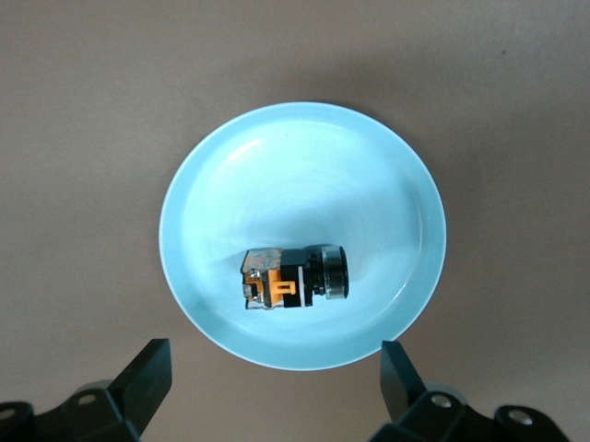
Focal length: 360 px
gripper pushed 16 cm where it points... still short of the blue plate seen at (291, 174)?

No

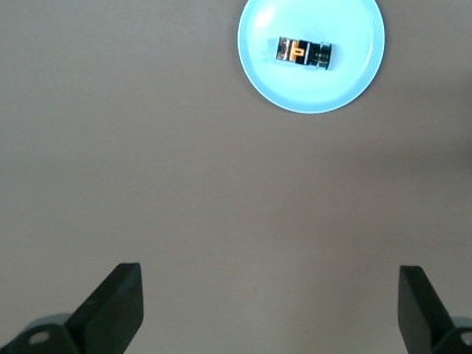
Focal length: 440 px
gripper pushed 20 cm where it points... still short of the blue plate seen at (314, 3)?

Yes

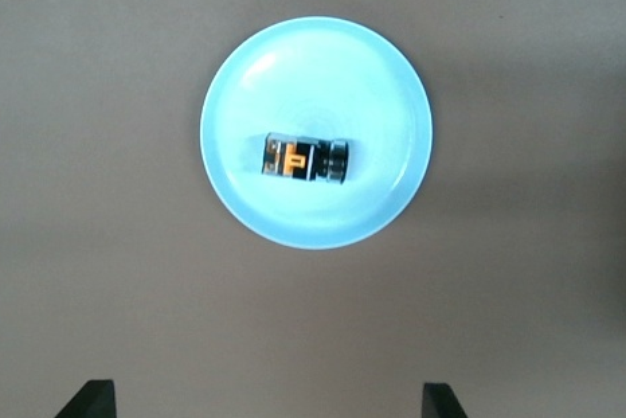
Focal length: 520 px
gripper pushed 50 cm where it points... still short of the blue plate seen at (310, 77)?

No

